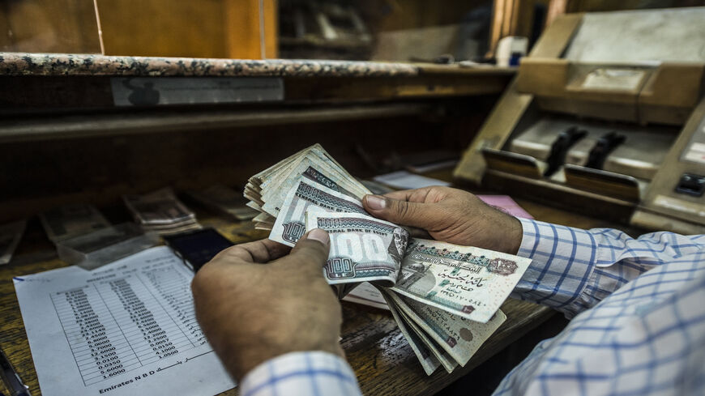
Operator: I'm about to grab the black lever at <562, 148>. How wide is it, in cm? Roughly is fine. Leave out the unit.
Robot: 2
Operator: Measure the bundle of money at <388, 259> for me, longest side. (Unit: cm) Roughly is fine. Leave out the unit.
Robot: 20
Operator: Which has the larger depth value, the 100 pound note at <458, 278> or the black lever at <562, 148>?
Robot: black lever
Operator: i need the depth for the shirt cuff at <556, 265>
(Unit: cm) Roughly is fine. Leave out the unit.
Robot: 38
